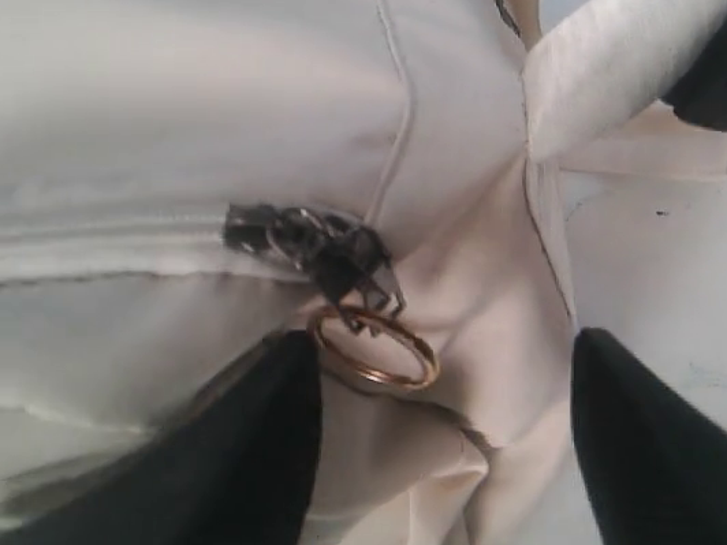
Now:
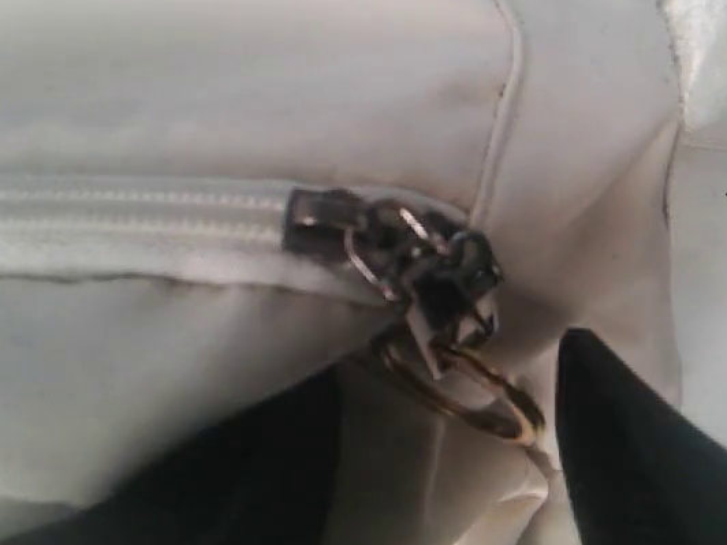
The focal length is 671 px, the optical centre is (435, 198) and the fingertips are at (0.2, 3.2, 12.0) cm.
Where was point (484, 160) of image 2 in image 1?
[376, 184]
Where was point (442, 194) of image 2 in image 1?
[342, 207]
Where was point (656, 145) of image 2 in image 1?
[511, 174]
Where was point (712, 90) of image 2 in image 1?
[548, 135]
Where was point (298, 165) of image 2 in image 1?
[239, 194]
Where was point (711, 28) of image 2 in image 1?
[549, 91]
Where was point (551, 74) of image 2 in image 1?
[431, 127]
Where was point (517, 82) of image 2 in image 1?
[405, 133]
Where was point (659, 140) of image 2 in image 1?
[512, 170]
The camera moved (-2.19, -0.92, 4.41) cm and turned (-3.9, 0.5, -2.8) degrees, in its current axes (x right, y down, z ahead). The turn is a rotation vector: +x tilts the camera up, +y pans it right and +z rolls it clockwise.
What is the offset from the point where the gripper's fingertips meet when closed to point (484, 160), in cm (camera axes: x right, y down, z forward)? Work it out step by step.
In image 1: (376, 184)
Lens distortion: small
Without the rotation = (376, 184) rotated by (3.9, -0.5, 2.8) degrees = (372, 135)
Shift in x = 372 − 484 = -112 px
Pixels from centre = 372 − 435 = -63 px
Depth = (focal length × move right − pixels from centre × move ahead) ÷ shift = (671 × (-2.19) − (-63) × 4.41) ÷ (-112) = (-1469.49 − (-277.83)) ÷ (-112) = -1191.66 ÷ (-112) = 10.6 cm
Right of the camera = (x − centre x) × depth ÷ focal length = (484 − 435) × 10.6 ÷ 671 = 0.8 cm
Down from the camera = (y − centre y) × depth ÷ focal length = (160 − 198) × 10.6 ÷ 671 = -0.6 cm
Offset = (right, down, depth) − fingertips = (0.8, -0.6, 10.6) − (0.2, 3.2, 12.0) = (0.6, -3.8, -1.4) cm
Would the fingertips close on that exact spot? no
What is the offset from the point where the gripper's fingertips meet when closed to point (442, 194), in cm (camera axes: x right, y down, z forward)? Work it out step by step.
In image 1: (342, 207)
Lens distortion: small
Without the rotation = (342, 207) rotated by (3.9, -0.5, 2.8) degrees = (337, 157)
Shift in x = 337 − 442 = -105 px
Pixels from centre = 337 − 435 = -98 px
Depth = (focal length × move right − pixels from centre × move ahead) ÷ shift = (671 × (-2.19) − (-98) × 4.41) ÷ (-105) = (-1469.49 − (-432.18)) ÷ (-105) = -1037.31 ÷ (-105) = 9.9 cm
Right of the camera = (x − centre x) × depth ÷ focal length = (442 − 435) × 9.9 ÷ 671 = 0.1 cm
Down from the camera = (y − centre y) × depth ÷ focal length = (194 − 198) × 9.9 ÷ 671 = -0.1 cm
Offset = (right, down, depth) − fingertips = (0.1, -0.1, 9.9) − (0.2, 3.2, 12.0) = (-0.1, -3.3, -2.1) cm
Would the fingertips close on that exact spot? no
